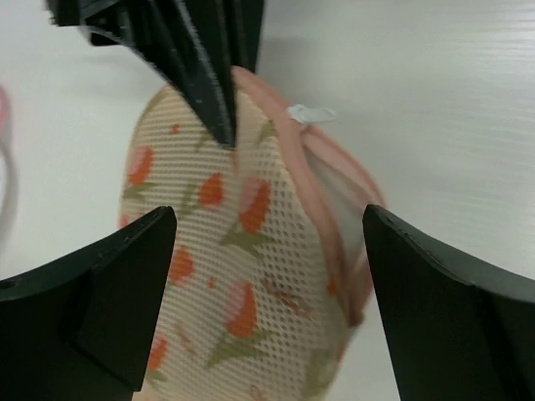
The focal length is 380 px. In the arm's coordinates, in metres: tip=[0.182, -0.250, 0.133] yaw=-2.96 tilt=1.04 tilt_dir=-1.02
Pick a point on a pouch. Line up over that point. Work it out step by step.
Pouch: at (230, 255)
Going straight down, the gripper lands at: (268, 216)
Gap right in the image ~ -0.023 m
Gap up in the image ~ -0.018 m
Image right, in the arm's axes = (cos(yaw), sin(yaw)) = (cos(-2.96), sin(-2.96)) = (-0.984, -0.181)
Image up, in the arm's axes = (-sin(yaw), cos(yaw)) = (0.181, -0.984)
Move = gap right * image right + gap up * image up = -0.023 * (-0.984, -0.181) + (-0.018) * (0.181, -0.984) = (0.019, 0.022) m
Goal = tip + move = (0.182, -0.250) + (0.019, 0.022) = (0.201, -0.228) m
Distance to move = sqrt(0.019**2 + 0.022**2) = 0.029 m
Lined up before the move (within 0.02 m)? 0.029 >= 0.02, so no
